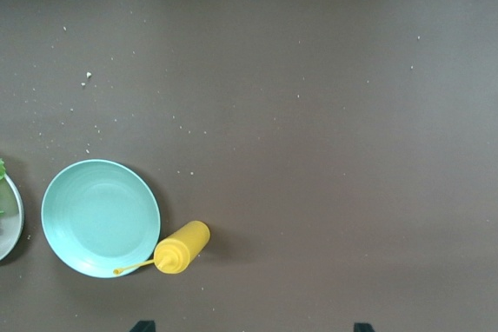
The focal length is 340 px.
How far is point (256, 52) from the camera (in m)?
0.534
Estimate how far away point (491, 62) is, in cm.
53.1
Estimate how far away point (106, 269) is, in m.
0.572
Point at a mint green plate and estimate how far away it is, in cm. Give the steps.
Location: (101, 215)
Opposite edges: (50, 243), (149, 190)
Size in pixels = sqrt((149 - 50)^2 + (243 - 190)^2) = 112 px
Actual size ≈ 19.4 cm
Depth = focal length * actual size / size in pixels = 340 * 19.4 / 112 = 58.9 cm
